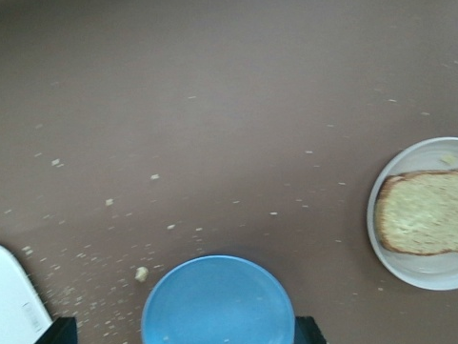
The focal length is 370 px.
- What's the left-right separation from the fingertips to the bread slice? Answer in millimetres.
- right by 289 millimeters
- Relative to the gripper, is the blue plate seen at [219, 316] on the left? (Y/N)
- N
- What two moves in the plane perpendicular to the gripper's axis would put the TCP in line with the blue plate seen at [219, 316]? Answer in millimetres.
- right by 21 millimeters and down by 143 millimeters
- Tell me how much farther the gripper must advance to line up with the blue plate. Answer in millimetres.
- 320 millimeters
